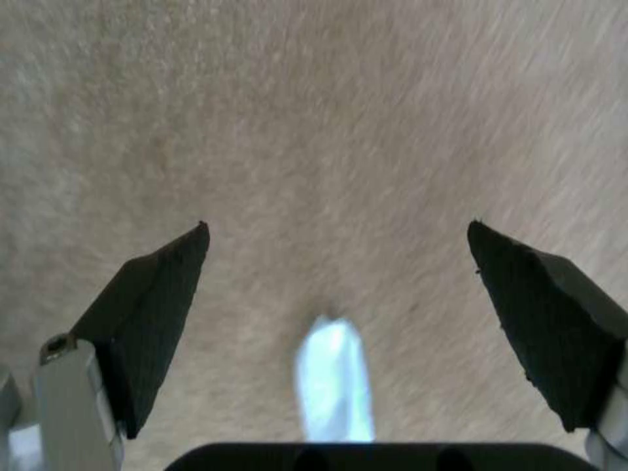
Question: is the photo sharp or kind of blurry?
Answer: pretty blurry

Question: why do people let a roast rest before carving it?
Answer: so it keeps more of its juices

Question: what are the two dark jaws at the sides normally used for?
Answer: gripping and picking things up

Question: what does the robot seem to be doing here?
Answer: it looks like it's reaching down to pick up a pale, whitish-blue item from the carpet.

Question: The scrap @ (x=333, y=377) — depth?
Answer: 26.5 cm

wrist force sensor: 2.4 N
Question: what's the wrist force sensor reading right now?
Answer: 2.4 N

